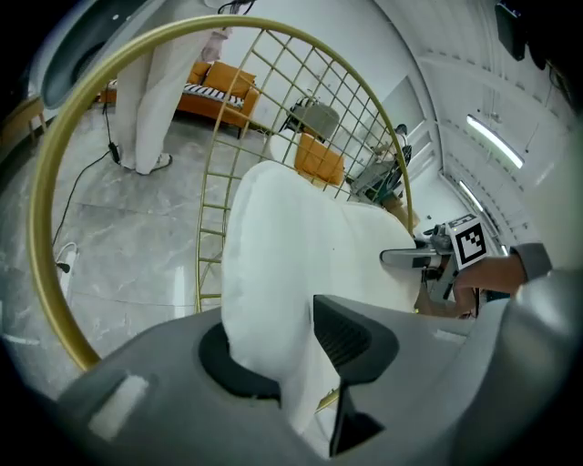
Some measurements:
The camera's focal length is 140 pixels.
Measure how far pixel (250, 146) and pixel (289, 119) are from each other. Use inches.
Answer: Roughly 20.2 inches.
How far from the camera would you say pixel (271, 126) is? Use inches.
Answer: About 68.4 inches.
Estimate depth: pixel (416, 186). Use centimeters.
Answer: Its depth is about 377.8 centimeters.
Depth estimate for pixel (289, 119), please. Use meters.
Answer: That's 1.246 meters.
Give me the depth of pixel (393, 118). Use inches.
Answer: Depth: 73.9 inches.
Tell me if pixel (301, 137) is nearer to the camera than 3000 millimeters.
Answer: yes
